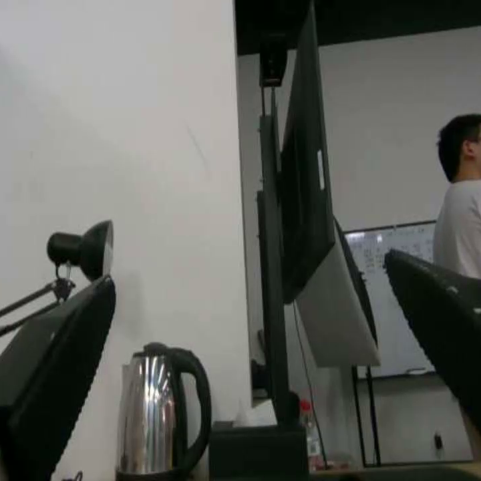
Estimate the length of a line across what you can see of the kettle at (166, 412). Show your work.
True size ~ 20.3 cm
Opposite edges: (119, 411), (211, 414)
Apparent size = sqrt((211 - 119)**2 + (414 - 411)**2) = 92 px
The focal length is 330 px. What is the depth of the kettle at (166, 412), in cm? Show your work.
Distance = focal length * true size / apparent size = 330 * 20.3 / 92 = 72.8 cm
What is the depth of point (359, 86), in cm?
279.9
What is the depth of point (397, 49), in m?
2.812
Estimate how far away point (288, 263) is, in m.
1.078
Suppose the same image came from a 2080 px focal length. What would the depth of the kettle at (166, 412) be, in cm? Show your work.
Distance = focal length * true size / apparent size = 2080 * 20.3 / 92 = 459.0 cm
